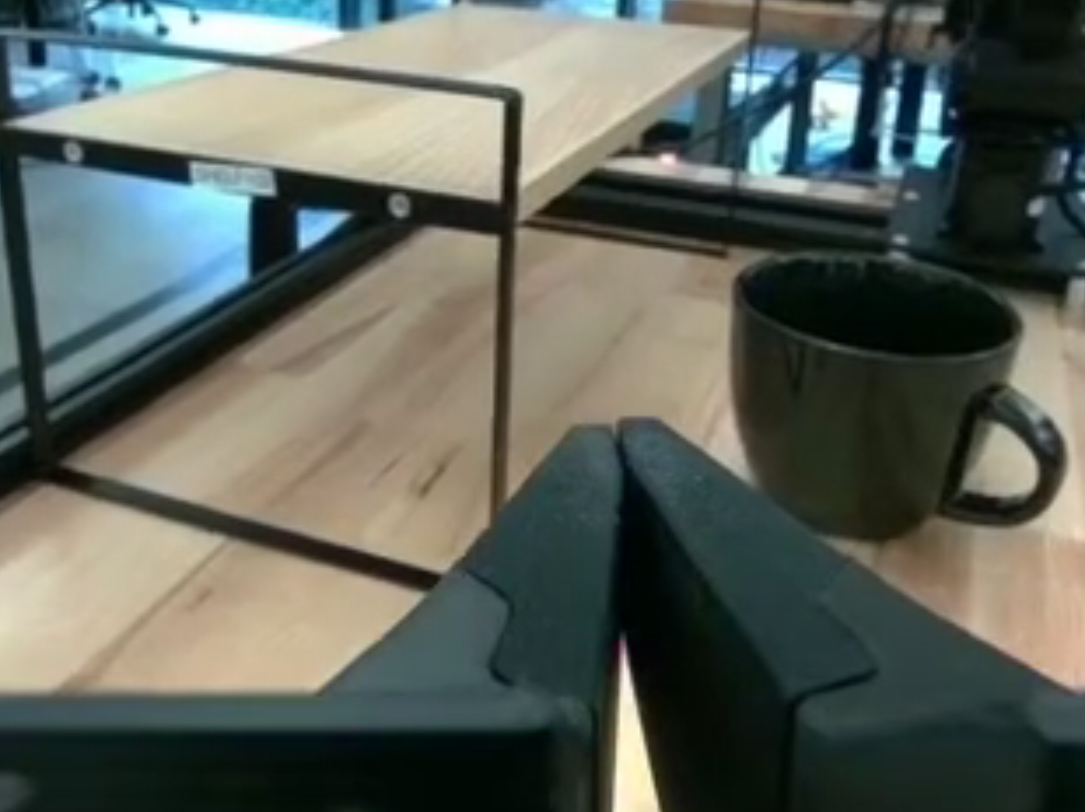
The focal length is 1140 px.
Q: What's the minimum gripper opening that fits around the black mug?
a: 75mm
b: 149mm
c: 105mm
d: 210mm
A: c
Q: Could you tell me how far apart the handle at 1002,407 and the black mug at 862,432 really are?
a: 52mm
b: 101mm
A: a
